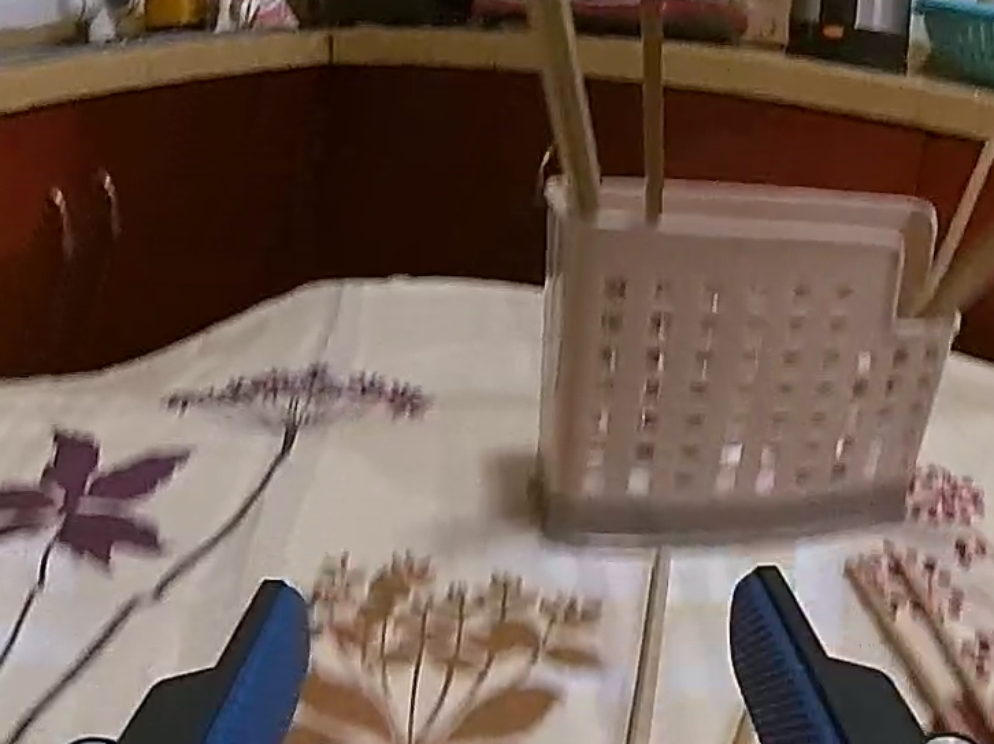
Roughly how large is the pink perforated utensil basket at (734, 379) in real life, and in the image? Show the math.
True size ≈ 15.5 cm
Edge pixels: (743, 538), (754, 186)
Size in the image = √((754 − 743)² + (538 − 186)²) = 352 px
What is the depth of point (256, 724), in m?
0.093
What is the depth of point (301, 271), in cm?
106.8
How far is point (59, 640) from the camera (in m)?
0.279
